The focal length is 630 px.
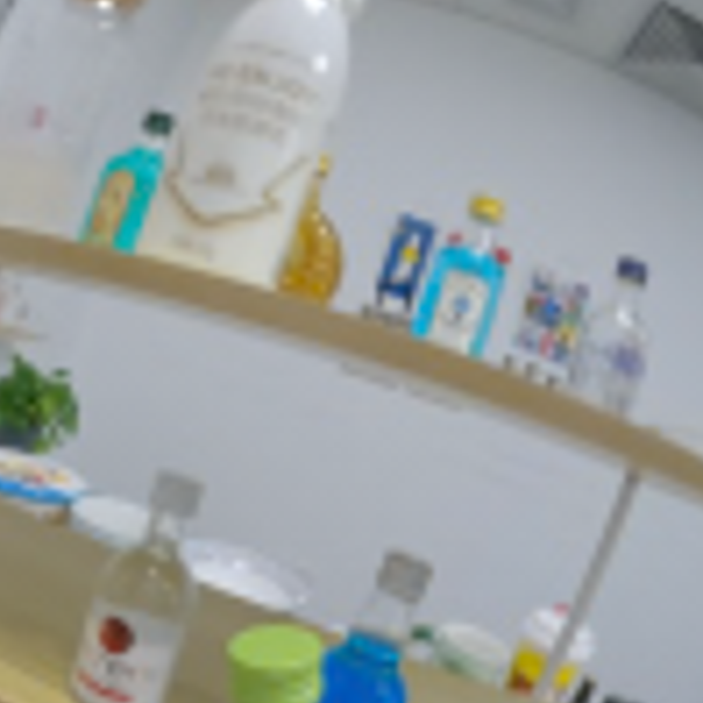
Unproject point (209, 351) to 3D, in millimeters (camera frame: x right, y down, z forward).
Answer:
(-473, -8, 2057)

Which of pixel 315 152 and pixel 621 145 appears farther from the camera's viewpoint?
pixel 621 145

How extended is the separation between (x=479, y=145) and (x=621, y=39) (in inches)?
28.75

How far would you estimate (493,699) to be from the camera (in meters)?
0.337

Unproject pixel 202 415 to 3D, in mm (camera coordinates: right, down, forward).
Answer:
(-500, 209, 2045)

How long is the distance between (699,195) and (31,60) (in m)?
2.403

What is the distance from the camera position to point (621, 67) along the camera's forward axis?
80.19 inches

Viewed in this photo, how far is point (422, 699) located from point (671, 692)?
2290mm

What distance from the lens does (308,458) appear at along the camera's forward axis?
2019 millimetres

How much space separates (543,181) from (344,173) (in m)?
0.689

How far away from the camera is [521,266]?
80.49 inches

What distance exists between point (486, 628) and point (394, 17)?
7.416ft

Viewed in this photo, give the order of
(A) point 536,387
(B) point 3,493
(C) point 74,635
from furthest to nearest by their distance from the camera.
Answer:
(B) point 3,493, (C) point 74,635, (A) point 536,387

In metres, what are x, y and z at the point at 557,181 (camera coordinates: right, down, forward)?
(0.733, -0.629, 2.066)

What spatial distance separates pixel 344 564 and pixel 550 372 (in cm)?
94.8

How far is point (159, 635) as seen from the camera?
0.195 m

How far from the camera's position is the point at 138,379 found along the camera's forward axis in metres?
2.062

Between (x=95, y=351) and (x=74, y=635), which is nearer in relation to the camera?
(x=74, y=635)

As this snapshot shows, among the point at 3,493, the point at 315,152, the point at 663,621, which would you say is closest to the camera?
the point at 315,152

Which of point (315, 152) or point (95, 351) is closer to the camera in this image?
point (315, 152)

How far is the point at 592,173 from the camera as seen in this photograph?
6.771 feet

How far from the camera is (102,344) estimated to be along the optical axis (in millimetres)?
2076

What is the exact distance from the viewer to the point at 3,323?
1.427 meters
